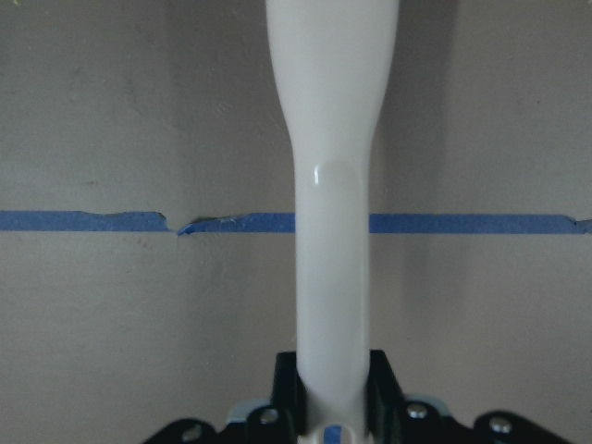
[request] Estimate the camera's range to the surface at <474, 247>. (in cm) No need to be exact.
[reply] 21 cm
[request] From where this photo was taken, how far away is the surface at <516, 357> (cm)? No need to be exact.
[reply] 23 cm
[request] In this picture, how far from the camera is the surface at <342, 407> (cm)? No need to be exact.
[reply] 14 cm
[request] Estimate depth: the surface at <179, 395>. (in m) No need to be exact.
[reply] 0.24 m
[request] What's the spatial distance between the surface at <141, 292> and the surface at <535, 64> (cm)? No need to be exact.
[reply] 21 cm
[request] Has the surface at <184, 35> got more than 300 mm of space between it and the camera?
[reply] no
